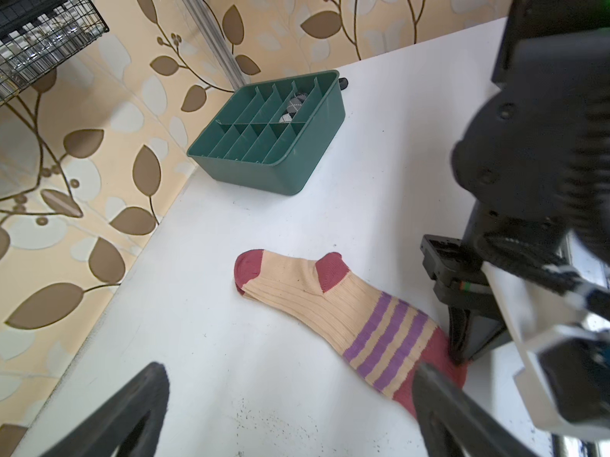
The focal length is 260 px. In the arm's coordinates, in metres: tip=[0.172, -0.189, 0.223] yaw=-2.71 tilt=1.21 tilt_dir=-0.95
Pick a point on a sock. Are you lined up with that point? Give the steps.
Sock: at (380, 332)
Spot straight below the gripper: (390, 430)
Error right in the picture ≈ 0.012 m (measured in the arm's xy plane; from this camera angle, the point appears left of the landing spot)
Error up in the picture ≈ 0.081 m
Picture right, in the arm's axes = (cos(yaw), sin(yaw)) = (cos(-2.71), sin(-2.71)) = (-0.908, -0.418)
Picture up, in the arm's axes = (-sin(yaw), cos(yaw)) = (0.418, -0.908)
Move = error right · picture right + error up · picture up = 0.012 · (-0.908, -0.418) + 0.081 · (0.418, -0.908) = (0.023, -0.079) m
Target = tip + move = (0.172, -0.189) + (0.023, -0.079) = (0.195, -0.268) m
Distance to move = √(0.023² + (-0.079)²) = 0.082 m
Lined up (within 0.02 m)? 0.082 ≥ 0.02, so no
